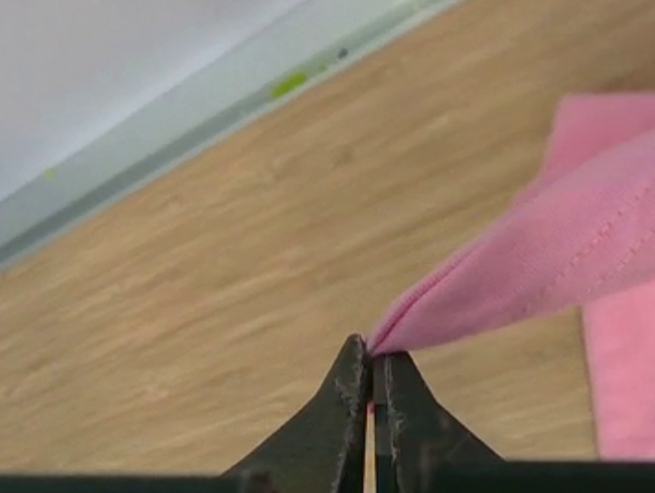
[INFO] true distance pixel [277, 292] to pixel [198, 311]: 0.04 m
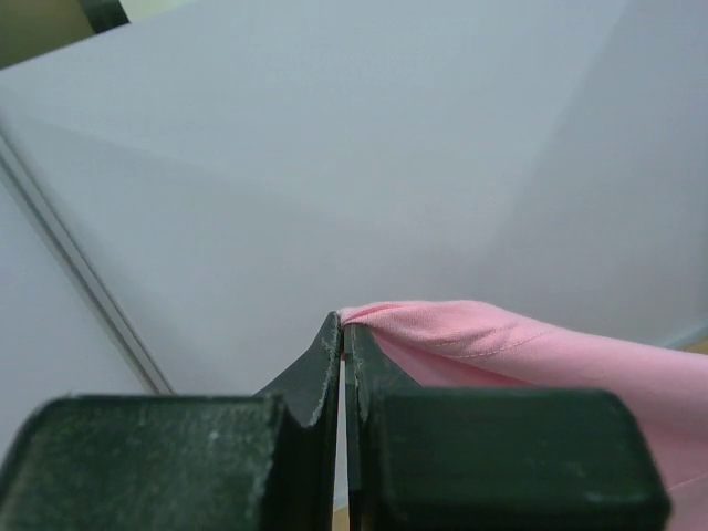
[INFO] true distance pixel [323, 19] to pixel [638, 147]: 0.63 m
